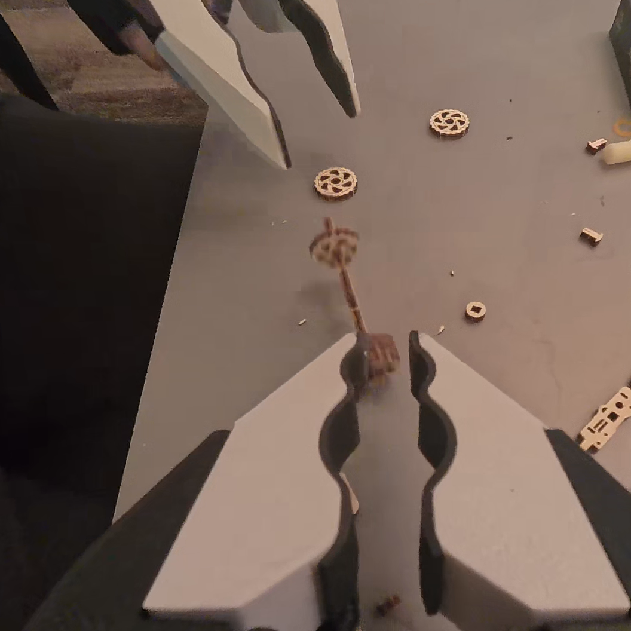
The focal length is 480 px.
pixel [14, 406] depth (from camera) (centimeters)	28.5
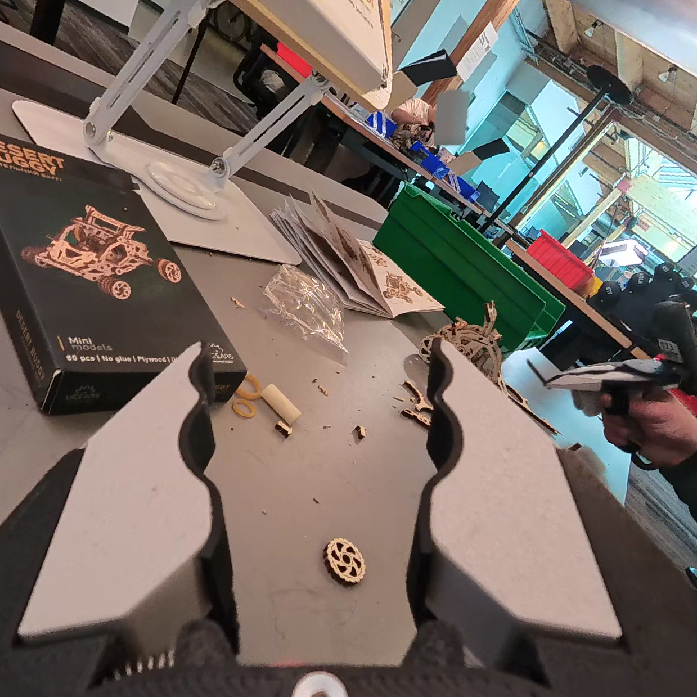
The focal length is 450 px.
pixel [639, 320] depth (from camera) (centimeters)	192.7
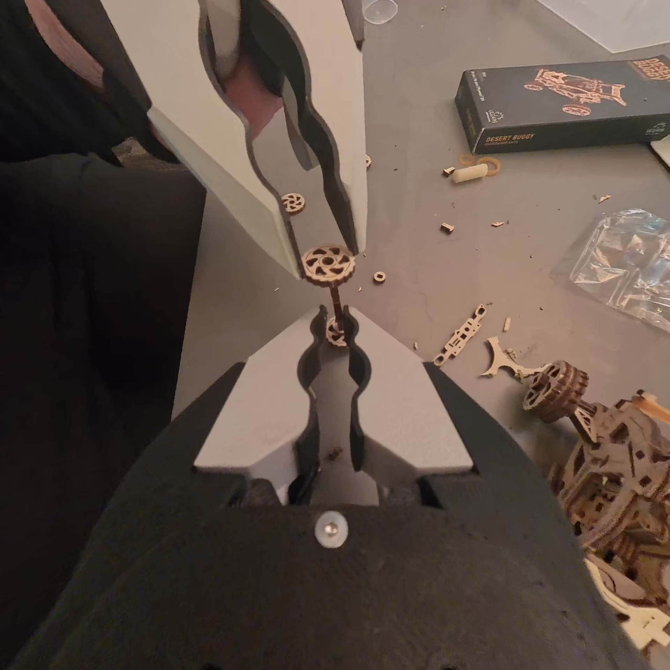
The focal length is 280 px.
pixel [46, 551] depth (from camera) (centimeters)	16.7
